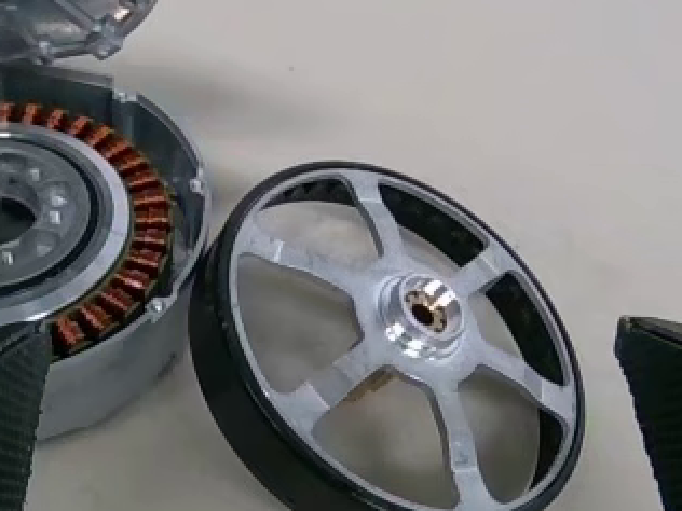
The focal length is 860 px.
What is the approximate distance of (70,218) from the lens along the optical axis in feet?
0.570

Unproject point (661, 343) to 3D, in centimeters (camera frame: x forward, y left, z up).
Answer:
(9.8, -3.4, -1.0)

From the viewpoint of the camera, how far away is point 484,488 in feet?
0.504

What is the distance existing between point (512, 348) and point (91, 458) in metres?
0.091

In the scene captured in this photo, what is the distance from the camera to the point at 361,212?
0.182m

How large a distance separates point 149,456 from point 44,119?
0.268 ft

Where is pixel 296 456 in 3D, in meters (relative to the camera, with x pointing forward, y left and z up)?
(0.143, 0.008, -0.033)

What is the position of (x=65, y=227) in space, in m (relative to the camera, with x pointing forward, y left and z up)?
(0.172, 0.057, 0.006)

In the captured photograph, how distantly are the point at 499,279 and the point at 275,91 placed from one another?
84mm

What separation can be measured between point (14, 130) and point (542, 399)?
0.127m

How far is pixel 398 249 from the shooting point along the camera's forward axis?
6.91 inches

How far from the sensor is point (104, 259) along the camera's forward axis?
0.170m

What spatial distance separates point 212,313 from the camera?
0.156 meters

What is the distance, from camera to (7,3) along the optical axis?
0.178 metres

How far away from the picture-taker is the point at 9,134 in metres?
0.185

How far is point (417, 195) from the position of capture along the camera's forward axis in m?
0.194

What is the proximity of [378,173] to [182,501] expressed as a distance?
0.267 feet

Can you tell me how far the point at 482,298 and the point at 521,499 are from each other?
0.051 metres
